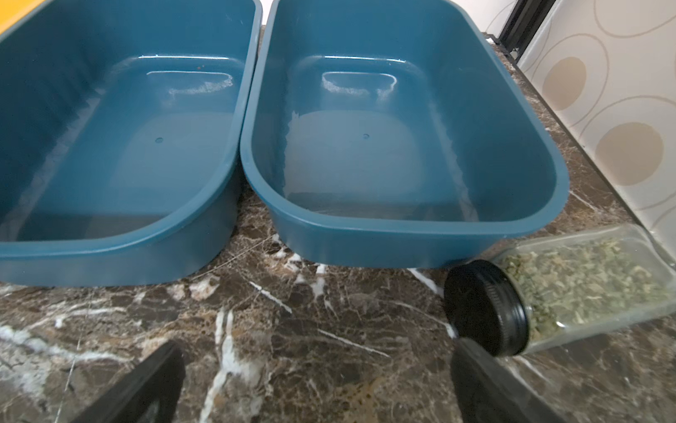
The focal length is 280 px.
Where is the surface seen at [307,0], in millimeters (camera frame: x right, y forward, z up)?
(-28, 243, 178)

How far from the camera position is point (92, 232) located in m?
0.165

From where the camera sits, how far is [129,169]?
0.626 feet

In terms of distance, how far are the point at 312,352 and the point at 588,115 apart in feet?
1.246

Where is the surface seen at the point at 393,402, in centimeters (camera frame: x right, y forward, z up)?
(2.7, 14.6, -8.7)

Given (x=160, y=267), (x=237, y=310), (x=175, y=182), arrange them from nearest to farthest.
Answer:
(x=160, y=267)
(x=237, y=310)
(x=175, y=182)

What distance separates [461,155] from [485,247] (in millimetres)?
106

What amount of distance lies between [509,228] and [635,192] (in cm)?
27.3

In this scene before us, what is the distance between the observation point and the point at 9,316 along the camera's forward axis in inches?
5.49

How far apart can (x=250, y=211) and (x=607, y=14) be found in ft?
1.338

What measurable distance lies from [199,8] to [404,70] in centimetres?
20.2

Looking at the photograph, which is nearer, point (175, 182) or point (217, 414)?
point (217, 414)

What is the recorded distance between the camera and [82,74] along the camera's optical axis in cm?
21.5

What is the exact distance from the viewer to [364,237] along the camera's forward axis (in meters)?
0.124

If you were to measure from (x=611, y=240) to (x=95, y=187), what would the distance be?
0.318 metres

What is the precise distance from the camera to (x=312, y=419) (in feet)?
0.452

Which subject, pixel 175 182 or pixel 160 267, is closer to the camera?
pixel 160 267

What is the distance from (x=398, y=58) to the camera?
290mm

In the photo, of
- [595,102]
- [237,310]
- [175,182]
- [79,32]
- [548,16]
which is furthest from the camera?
[548,16]

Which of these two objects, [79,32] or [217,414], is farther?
[79,32]

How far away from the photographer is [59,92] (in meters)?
0.195

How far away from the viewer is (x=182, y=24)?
23.9 centimetres

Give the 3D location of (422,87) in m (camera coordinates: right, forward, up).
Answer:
(0.081, 0.277, 0.113)
